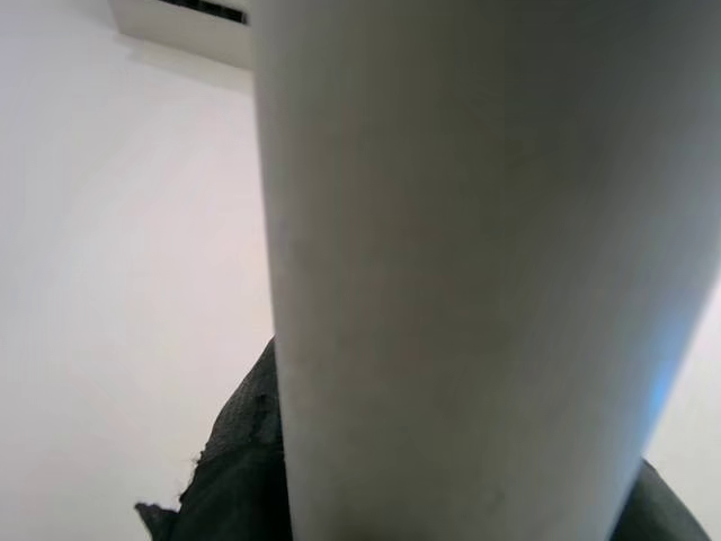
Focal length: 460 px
Q1. I'd like the distance from the camera to the point at (322, 342).
A1. The point at (322, 342) lies at roughly 6.3 centimetres from the camera.

Q2. Is the point at (499, 496) less than 4 centimetres from the camera? Write 1 for yes and 0 for no.
A2. 0

Q3. Length of the straight line joining the point at (523, 357) and the point at (384, 134)?
A3. distance from the point at (523, 357) to the point at (384, 134) is roughly 3.2 centimetres

